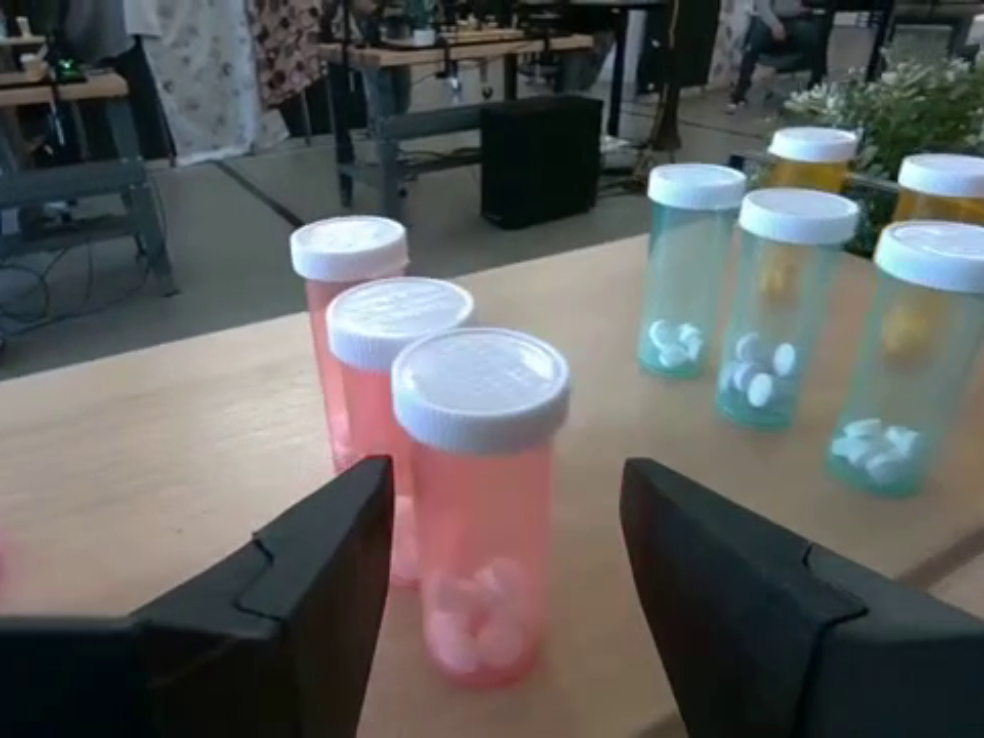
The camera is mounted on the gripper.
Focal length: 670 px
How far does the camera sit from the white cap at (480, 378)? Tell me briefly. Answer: Somewhere near 9.8 cm.
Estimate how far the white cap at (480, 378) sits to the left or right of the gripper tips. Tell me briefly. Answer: 0.7 cm left to line up with the white cap at (480, 378).
